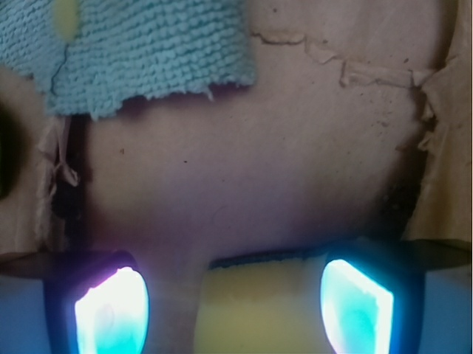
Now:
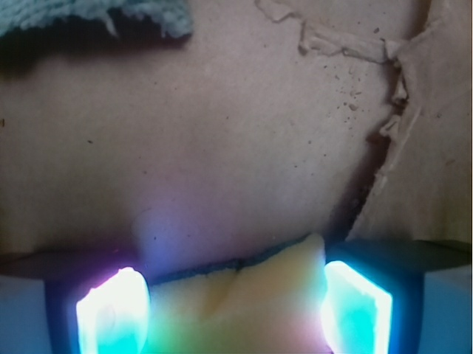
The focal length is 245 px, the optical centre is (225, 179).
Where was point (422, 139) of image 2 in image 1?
[444, 147]
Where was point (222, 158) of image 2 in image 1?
[279, 168]
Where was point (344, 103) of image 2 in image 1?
[377, 121]
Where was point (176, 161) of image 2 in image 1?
[245, 171]
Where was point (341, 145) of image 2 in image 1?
[375, 154]
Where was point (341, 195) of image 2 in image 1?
[375, 192]
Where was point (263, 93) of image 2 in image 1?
[311, 118]
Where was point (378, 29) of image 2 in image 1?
[407, 59]
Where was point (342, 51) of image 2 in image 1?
[376, 82]
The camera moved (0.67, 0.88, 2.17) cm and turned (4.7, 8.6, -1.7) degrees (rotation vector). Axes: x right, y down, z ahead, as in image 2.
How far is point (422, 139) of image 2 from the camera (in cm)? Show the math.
Same point in image 1: (444, 147)
Lens distortion: too large to triangulate
Estimated depth ≈ 6.3 cm
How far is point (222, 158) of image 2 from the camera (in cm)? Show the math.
Same point in image 1: (279, 168)
Lens distortion: small
With the camera's turn undone = (279, 168) rotated by (-4.7, -8.6, 1.7) degrees = (241, 189)
Disparity in y = 189 - 158 = 31 px
Pixels from centre = 189 - 179 = 10 px
Depth = (focal length * move down - pixels from centre * move ahead) / disparity = (245 * 0.88 - 10 * 2.17) / 31 = (215.6 - 21.7) / 31 = 193.9 / 31 = 6.3 cm
